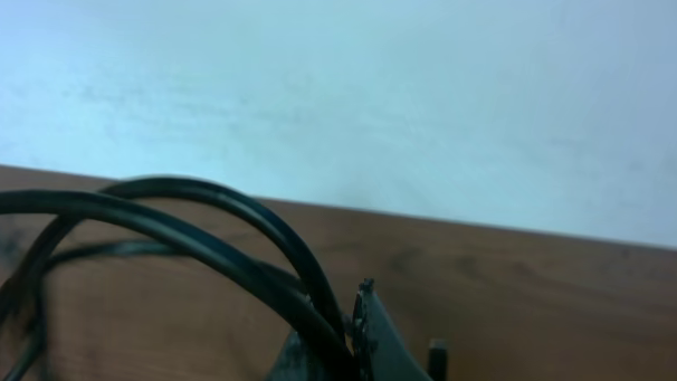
In this image, the depth of the spot at (x=671, y=173) is roughly 45.8 centimeters.
The z-distance from the camera to the spot at (x=316, y=348) is 6.9 centimeters.
Relative to the camera, the spot at (x=192, y=122) sits at a depth of 47.4 centimeters.
The camera is separated from the spot at (x=220, y=306) by 40.8 centimeters.
